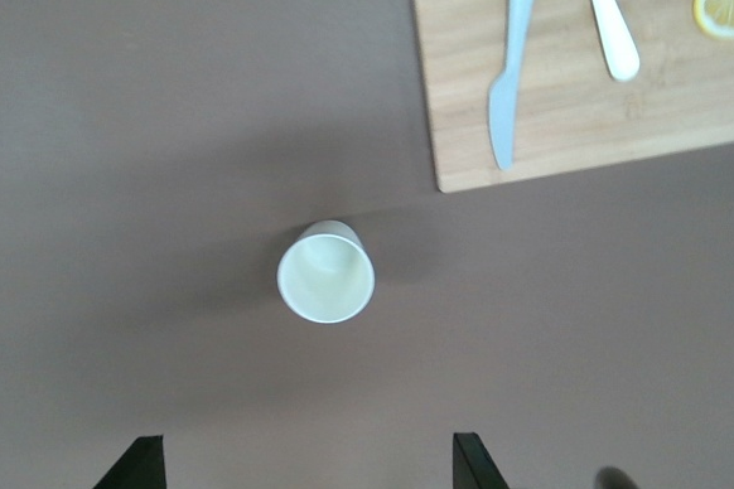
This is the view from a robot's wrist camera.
### The board seen at x=579, y=68: lateral and vertical shift needed to align the TCP? Roughly is fine.
Right: 21 centimetres / up: 19 centimetres.

### What forward distance along the approach axis separates the fingertips from the board seen at x=579, y=68? Roughly is fine.
26 centimetres.

